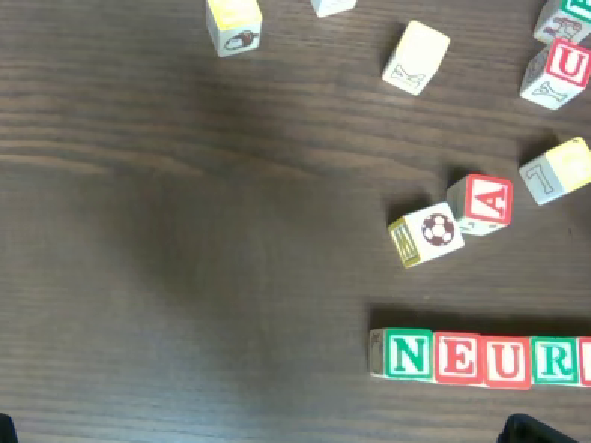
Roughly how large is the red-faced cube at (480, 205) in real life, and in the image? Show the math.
Actual span: about 3.8 cm
Edges: (480, 174), (480, 235)
Apparent span = 235 - 174 = 61 px
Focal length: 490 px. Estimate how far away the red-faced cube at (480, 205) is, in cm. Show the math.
Distance from the camera = focal length * actual span / apparent span = 490 * 3.8 / 61 = 30.5 cm
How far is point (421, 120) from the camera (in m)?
0.344
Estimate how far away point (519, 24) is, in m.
0.363
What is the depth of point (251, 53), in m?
0.344
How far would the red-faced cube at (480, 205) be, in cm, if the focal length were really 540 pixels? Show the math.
Distance from the camera = focal length * actual span / apparent span = 540 * 3.8 / 61 = 33.6 cm
